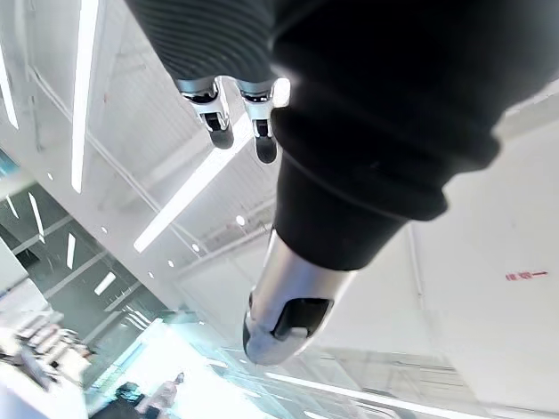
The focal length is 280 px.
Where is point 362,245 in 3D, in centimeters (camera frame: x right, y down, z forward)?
(2.5, 1.1, 8.1)

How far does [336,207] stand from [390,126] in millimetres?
23

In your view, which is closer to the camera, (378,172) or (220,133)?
(378,172)

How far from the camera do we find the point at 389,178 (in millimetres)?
66

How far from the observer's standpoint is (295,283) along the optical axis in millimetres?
95

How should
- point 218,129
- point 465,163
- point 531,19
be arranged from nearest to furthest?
1. point 531,19
2. point 465,163
3. point 218,129

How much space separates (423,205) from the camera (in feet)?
0.233

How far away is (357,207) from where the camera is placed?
0.237 ft

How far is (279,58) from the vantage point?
66 mm

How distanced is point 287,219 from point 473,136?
4.8cm

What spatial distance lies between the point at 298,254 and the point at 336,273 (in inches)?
0.63

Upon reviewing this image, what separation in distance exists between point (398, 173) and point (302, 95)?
29 mm

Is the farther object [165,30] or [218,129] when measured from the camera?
[218,129]

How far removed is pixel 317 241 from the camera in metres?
0.080

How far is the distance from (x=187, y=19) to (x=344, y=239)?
71mm

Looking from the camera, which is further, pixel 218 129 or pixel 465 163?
pixel 218 129

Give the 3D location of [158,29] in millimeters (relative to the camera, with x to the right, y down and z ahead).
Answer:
(-33, -48, 79)

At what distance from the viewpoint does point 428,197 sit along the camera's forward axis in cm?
7.0

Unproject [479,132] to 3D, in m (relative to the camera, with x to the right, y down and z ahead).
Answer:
(0.044, -0.017, 0.061)

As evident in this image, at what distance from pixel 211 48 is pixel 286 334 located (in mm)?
109

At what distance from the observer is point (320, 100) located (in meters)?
0.061

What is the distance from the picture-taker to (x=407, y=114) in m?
0.058

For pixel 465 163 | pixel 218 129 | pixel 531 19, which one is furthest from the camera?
pixel 218 129
